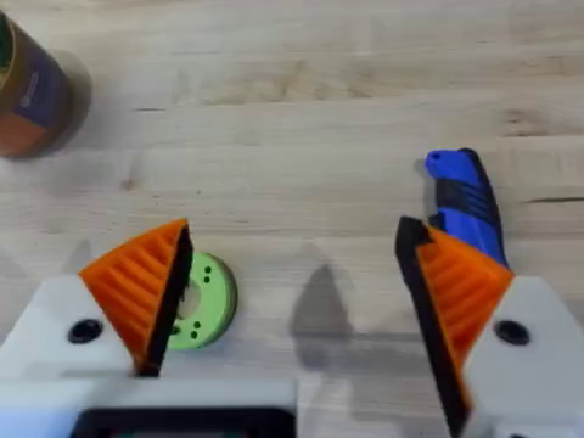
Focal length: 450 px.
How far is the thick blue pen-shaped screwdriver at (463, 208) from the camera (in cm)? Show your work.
Physical size ~ 4.7 cm
Opposite edges: (434, 213), (495, 204)
Size in pixels = sqrt((495 - 434)**2 + (213 - 204)**2) = 62 px
Distance from the camera = focal length * physical size / size in pixels = 450 * 4.7 / 62 = 34.1 cm
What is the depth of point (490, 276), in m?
0.140
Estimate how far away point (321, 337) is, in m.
0.385
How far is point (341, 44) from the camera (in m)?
0.448
